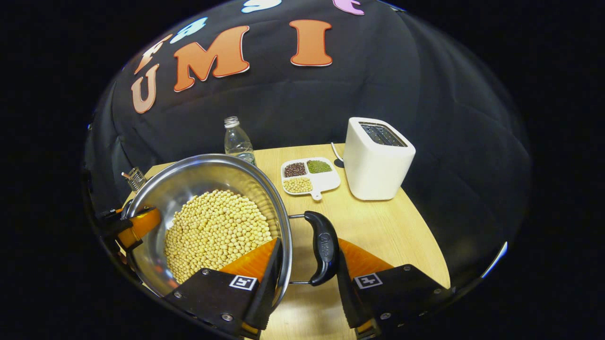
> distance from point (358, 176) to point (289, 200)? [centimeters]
Somewhere around 17.4 centimeters.
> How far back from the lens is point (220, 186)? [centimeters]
22.9 centimeters, roughly.
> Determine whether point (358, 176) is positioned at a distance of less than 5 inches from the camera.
no
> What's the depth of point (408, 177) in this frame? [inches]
Close to 26.6 inches.
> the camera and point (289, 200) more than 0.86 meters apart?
no
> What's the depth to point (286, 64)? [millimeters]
Point (286, 64) sits about 424 millimeters away.
